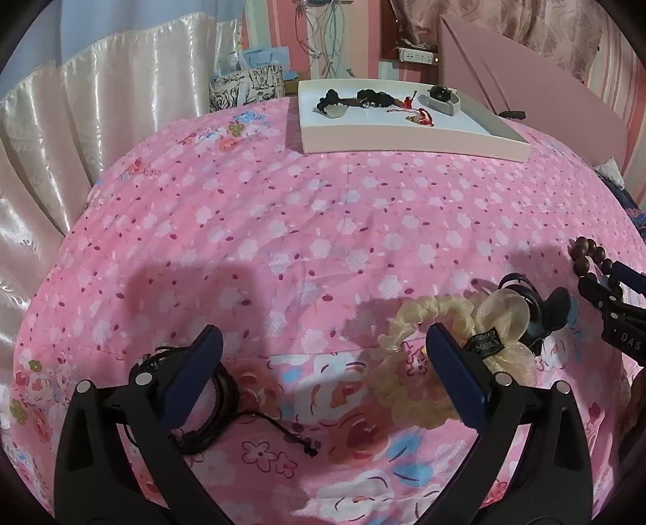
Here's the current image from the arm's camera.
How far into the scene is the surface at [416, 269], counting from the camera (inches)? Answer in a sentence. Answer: Its depth is about 6.3 inches.
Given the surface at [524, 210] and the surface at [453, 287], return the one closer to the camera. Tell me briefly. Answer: The surface at [453, 287], it seems.
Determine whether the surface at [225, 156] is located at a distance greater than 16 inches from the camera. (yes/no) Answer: No.
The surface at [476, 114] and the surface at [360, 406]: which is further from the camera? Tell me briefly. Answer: the surface at [476, 114]
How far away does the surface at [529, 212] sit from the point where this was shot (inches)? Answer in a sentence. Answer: That's 7.8 inches.
